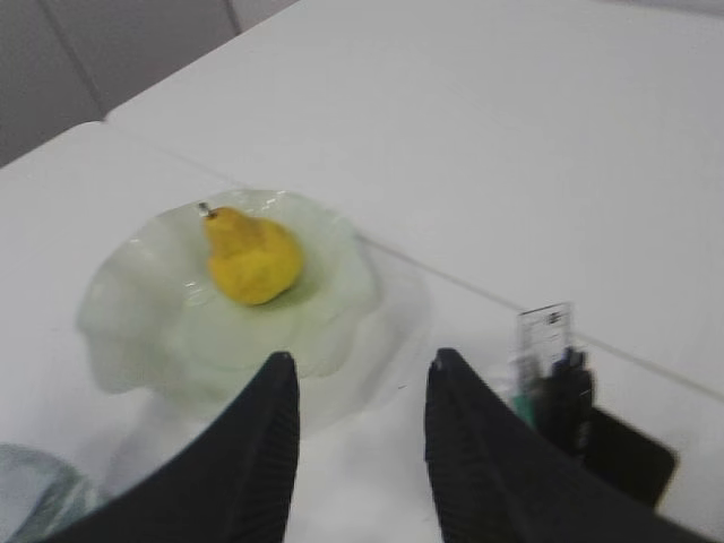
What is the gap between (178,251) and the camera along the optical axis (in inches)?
18.71

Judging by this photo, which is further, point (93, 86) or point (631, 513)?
point (93, 86)

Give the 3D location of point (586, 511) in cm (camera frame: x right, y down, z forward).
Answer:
(2.5, 3.0, 6.4)

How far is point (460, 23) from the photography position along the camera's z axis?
79.5 cm

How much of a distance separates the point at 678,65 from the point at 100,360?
65.4 centimetres

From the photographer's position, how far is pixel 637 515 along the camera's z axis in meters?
0.064

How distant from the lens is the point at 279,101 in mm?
710

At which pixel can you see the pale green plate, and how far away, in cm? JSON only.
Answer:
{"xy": [148, 339], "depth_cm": 43.8}

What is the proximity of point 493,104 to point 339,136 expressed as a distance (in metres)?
0.178

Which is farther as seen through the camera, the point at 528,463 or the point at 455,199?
the point at 455,199

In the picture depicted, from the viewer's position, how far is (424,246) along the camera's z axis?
485mm

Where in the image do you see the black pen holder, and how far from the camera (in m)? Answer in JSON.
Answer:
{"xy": [615, 457], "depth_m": 0.237}

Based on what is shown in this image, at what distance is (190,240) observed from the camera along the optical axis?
18.75 inches

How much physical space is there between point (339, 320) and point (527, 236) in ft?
0.580

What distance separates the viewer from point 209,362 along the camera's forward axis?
0.426 metres

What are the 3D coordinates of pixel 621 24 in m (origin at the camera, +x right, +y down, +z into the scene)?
(0.330, -0.290, 0.718)

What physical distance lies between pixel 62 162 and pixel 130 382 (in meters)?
0.426

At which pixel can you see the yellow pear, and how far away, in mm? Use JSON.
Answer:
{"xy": [250, 257], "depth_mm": 423}

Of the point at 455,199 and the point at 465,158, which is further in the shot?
the point at 465,158

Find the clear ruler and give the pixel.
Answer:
(543, 330)

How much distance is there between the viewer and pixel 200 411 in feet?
1.313
